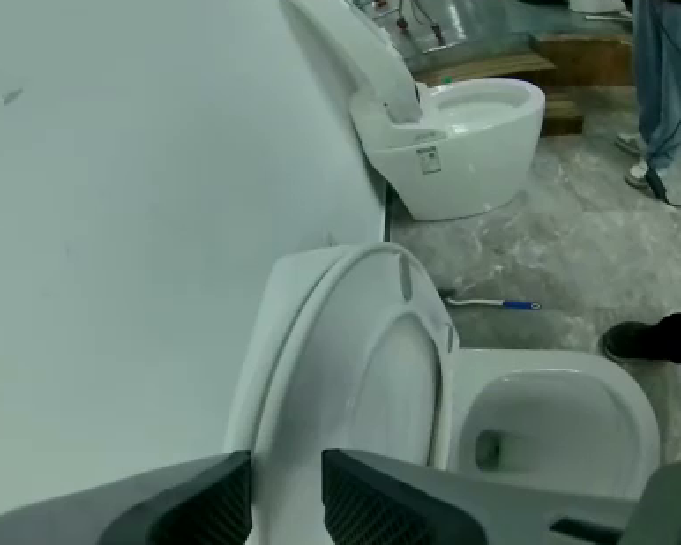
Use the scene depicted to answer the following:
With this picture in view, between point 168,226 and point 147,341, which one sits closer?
point 147,341

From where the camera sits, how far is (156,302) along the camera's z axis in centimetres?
25.6

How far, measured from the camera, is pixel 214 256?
346 millimetres

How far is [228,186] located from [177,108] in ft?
0.451

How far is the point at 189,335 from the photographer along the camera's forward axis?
28.8 centimetres

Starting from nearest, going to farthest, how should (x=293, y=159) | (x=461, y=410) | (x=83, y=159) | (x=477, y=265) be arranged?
1. (x=83, y=159)
2. (x=461, y=410)
3. (x=293, y=159)
4. (x=477, y=265)

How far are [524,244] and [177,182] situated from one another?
1.082 m

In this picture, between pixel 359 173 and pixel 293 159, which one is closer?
pixel 293 159

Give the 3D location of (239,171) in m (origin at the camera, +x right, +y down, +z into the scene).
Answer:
(-0.160, -0.171, 0.415)

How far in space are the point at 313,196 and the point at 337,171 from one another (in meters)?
0.205

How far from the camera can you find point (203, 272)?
325mm

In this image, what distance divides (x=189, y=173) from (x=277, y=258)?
0.211 metres

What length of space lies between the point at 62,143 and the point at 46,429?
28.7cm

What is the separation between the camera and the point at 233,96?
42.4cm

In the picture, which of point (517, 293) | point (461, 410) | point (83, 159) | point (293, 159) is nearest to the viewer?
point (83, 159)

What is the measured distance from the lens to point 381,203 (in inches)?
46.94

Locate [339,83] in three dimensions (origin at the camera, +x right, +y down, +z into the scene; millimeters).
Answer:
(22, -718, 951)

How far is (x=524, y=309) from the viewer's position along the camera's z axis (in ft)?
2.693

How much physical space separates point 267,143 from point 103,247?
1.230 ft

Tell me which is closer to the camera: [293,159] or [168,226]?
[168,226]

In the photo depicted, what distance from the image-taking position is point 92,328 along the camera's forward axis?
0.185 m

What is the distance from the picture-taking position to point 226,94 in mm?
409

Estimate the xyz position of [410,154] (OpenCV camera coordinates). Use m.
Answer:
(0.232, -0.386, 0.872)
